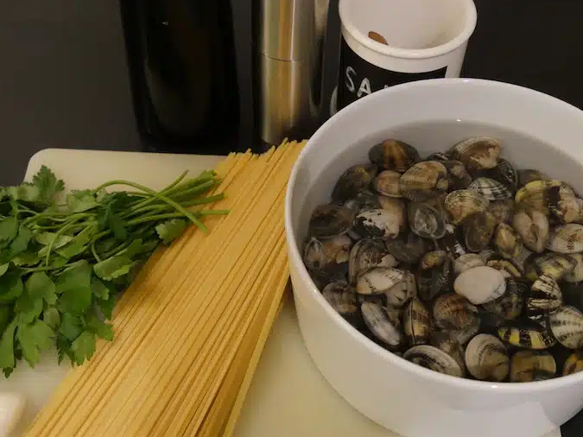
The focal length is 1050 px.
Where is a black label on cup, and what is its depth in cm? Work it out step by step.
Pixel: (370, 76)
Edges: (338, 78), (444, 76)
Size in the image = sqrt((444 - 338)^2 + (78 - 76)^2) = 106 px
True size ≈ 7.1 cm
Distance from the camera = focal length * true size / size in the image = 1050 * 7.1 / 106 = 70.3 cm
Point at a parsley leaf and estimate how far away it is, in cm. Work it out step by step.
Pixel: (34, 339)
Edges: (28, 363), (40, 319)
Size in the image = sqrt((40 - 28)^2 + (363 - 319)^2) = 46 px
True size ≈ 2.7 cm
Distance from the camera = focal length * true size / size in the image = 1050 * 2.7 / 46 = 61.6 cm
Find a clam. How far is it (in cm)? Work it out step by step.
Pixel: (434, 359)
Edges: (407, 350), (464, 373)
Size in the image = sqrt((464 - 407)^2 + (373 - 350)^2) = 61 px
True size ≈ 3.4 cm
Distance from the camera = focal length * true size / size in the image = 1050 * 3.4 / 61 = 58.5 cm
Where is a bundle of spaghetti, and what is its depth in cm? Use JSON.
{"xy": [174, 349], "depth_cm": 63.2}
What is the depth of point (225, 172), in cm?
72.2
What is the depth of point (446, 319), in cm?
60.0
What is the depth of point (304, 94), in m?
0.737
